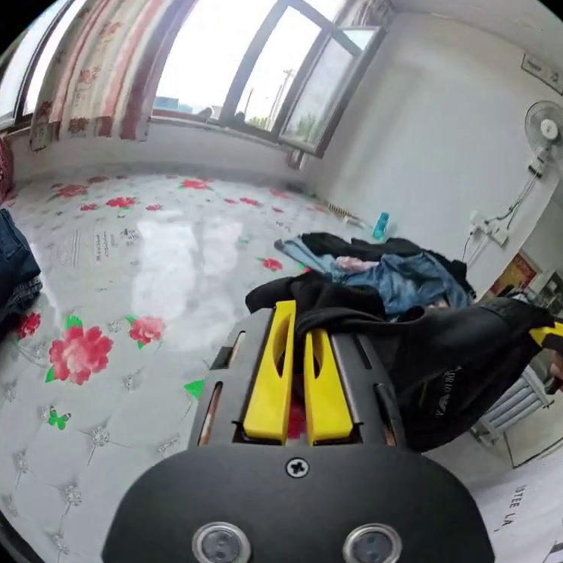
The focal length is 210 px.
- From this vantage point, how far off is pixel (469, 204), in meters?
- Approximately 1.098 meters.
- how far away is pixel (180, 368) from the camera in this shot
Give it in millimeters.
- Somewhere near 328 millimeters.
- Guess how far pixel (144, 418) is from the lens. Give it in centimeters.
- Its depth is about 23.9 centimeters.
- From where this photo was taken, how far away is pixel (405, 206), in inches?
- 57.1 inches, roughly.
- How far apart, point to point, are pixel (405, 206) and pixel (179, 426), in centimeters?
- ~182.6 centimeters
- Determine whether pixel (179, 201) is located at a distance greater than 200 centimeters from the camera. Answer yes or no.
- No
